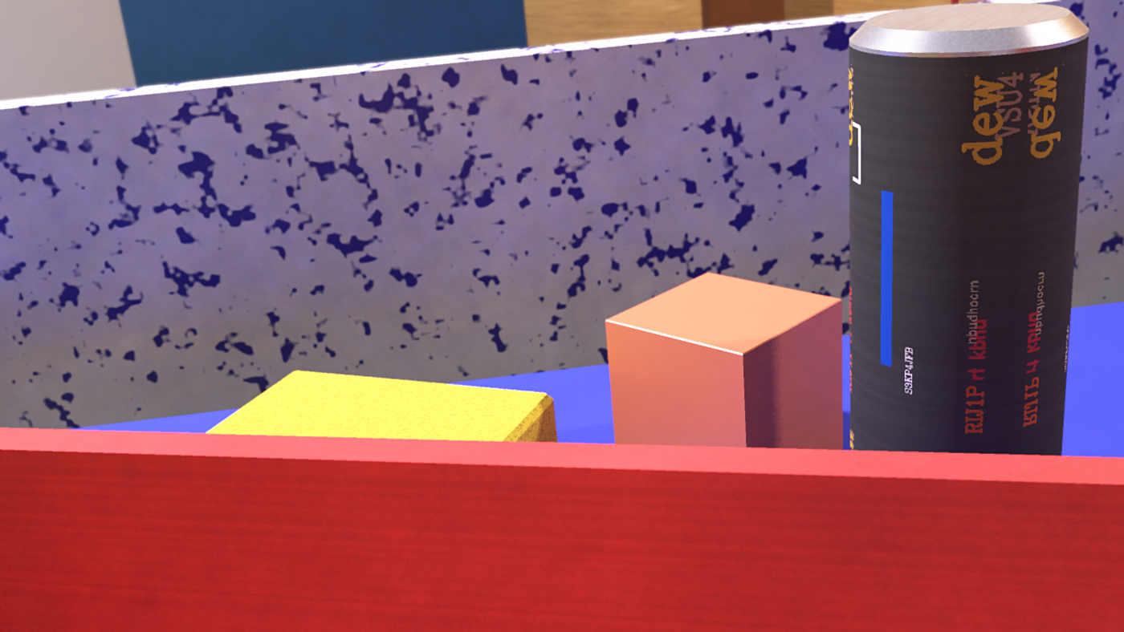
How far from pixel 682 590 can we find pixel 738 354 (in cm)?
11.4

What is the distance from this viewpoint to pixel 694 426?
34.4 cm

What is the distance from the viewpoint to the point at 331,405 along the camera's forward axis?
369mm

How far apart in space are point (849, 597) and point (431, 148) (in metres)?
0.327

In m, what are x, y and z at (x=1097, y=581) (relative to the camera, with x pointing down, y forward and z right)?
(0.044, 0.201, 0.088)

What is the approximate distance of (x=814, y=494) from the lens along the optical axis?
20.7 centimetres

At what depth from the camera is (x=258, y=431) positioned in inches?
14.00

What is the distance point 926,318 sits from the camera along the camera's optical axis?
0.934ft

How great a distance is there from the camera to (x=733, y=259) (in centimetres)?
53.0

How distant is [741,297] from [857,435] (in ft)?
0.210

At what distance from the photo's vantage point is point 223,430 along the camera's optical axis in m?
0.359

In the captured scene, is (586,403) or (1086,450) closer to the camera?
(1086,450)

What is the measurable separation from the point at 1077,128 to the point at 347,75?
0.297 meters

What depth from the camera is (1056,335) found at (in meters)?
0.289

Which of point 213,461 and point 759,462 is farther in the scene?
point 213,461

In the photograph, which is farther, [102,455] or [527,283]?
[527,283]

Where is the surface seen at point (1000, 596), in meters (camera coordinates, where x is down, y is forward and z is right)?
(0.048, 0.206, 0.074)
